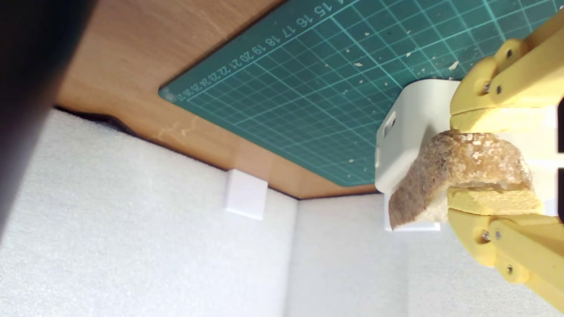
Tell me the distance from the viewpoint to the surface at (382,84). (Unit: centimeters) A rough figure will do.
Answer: Its depth is about 24 cm.
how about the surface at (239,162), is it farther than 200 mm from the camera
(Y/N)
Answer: Y.
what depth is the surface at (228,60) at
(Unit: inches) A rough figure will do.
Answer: The camera is 10 in from the surface at (228,60).
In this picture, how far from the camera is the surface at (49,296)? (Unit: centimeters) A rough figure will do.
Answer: Approximately 33 cm.
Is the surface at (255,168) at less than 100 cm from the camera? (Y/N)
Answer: Y.
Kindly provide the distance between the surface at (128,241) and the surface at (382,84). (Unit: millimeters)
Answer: It comes to 322 mm.
